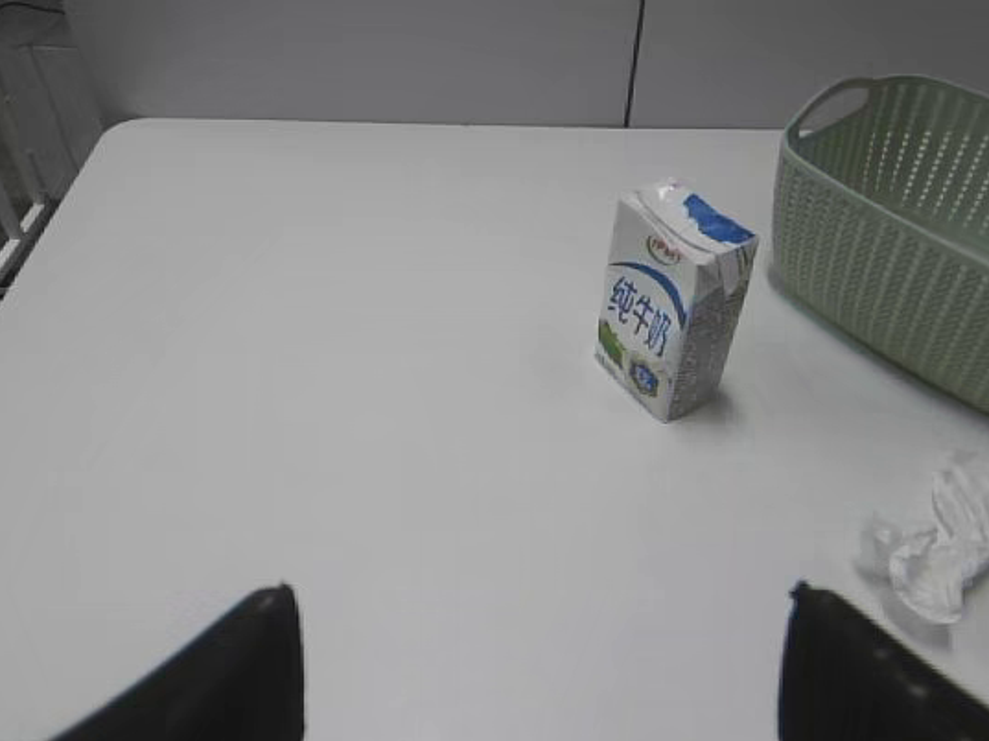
<question>Assess: does a 90 cm forward motion of the gripper take the fingertips past the basket at (910, 262)?</question>
<answer>yes</answer>
<question>Does a 40 cm forward stroke of the gripper leave the fingertips short of the paper at (930, 563)?</question>
<answer>no</answer>
<question>Should the robot shift its gripper right or left to make more space between the gripper and the basket at (910, 262)?</question>
<answer>left</answer>
